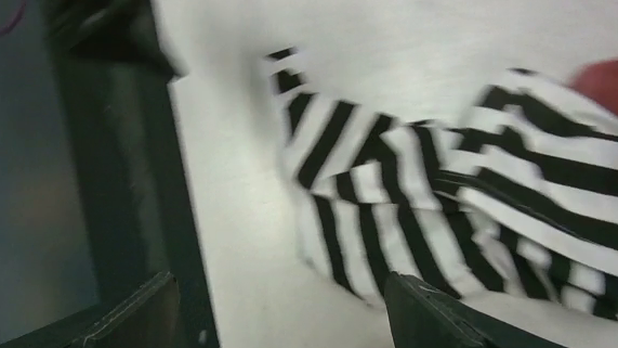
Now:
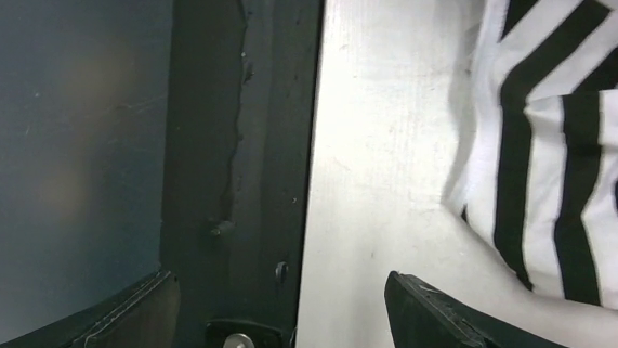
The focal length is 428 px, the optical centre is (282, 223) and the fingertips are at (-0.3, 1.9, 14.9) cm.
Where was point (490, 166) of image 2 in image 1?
[313, 228]
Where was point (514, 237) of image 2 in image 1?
[344, 274]
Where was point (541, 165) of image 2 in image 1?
[344, 220]
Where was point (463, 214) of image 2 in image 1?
[310, 264]
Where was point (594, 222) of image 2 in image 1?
[390, 251]
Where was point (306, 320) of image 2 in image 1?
out of view
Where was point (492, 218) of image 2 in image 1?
[328, 263]
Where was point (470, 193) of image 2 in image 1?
[309, 248]
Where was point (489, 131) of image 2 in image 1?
[305, 205]
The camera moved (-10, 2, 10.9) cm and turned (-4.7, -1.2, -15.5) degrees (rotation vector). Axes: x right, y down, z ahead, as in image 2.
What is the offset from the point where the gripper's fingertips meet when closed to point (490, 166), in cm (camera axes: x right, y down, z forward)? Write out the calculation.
Same point in image 1: (313, 228)
Lens distortion: small
With the camera's turn undone = (313, 228) rotated by (4.7, 1.2, 15.5) degrees = (324, 203)
Parallax in x = 324 - 490 = -166 px
Pixels from centre = 324 - 282 = 42 px
Depth = (focal length * move right - pixels from centre * move ahead) / parallax = (428 * (-10) - 42 * 10.9) / (-166) = (-4280 - 457.8) / (-166) = -4737.8 / (-166) = 28.5 cm
Right of the camera ~ 14.1 cm
Down from the camera ~ -3.9 cm
From the fingertips = (right, down, depth) - fingertips = (14.1, -3.9, 28.5) - (-0.3, 1.9, 14.9) = (14.4, -5.8, 13.6) cm
Is that point where the fingertips would close? no
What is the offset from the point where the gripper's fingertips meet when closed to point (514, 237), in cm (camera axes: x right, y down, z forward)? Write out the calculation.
Same point in image 1: (344, 274)
Lens distortion: small
With the camera's turn undone = (344, 274) rotated by (4.7, 1.2, 15.5) degrees = (341, 255)
Parallax in x = 341 - 514 = -173 px
Pixels from centre = 341 - 282 = 59 px
Depth = (focal length * move right - pixels from centre * move ahead) / parallax = (428 * (-10) - 59 * 10.9) / (-173) = (-4280 - 643.1) / (-173) = -4923.1 / (-173) = 28.5 cm
Right of the camera ~ 15.7 cm
Down from the camera ~ 0.9 cm
From the fingertips = (right, down, depth) - fingertips = (15.7, 0.9, 28.5) - (-0.3, 1.9, 14.9) = (16.0, -1.0, 13.6) cm
Is that point where the fingertips would close? no
